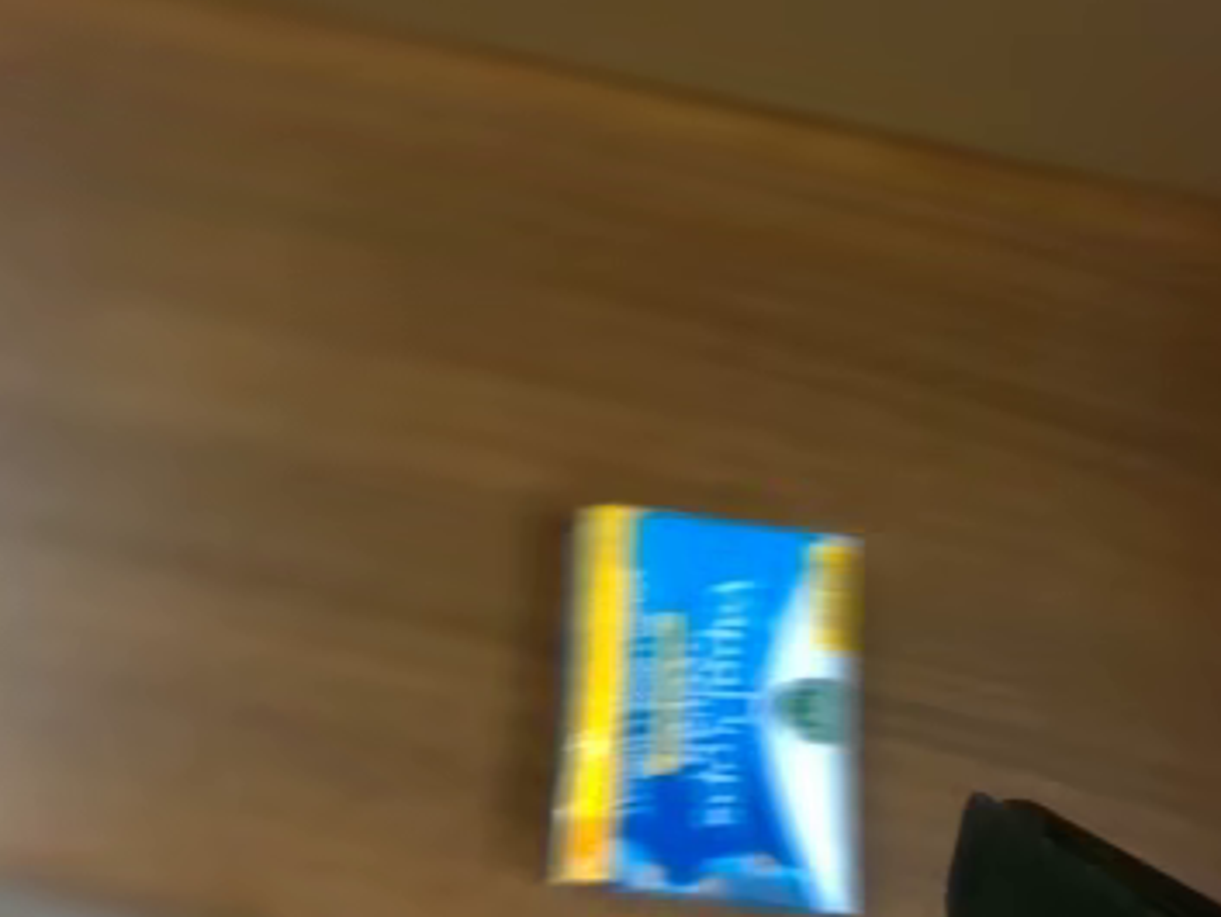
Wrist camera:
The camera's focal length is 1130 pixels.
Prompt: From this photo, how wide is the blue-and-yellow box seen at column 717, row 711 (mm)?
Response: Roughly 89 mm.

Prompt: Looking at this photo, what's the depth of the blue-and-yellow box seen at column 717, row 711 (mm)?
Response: 333 mm from the camera.

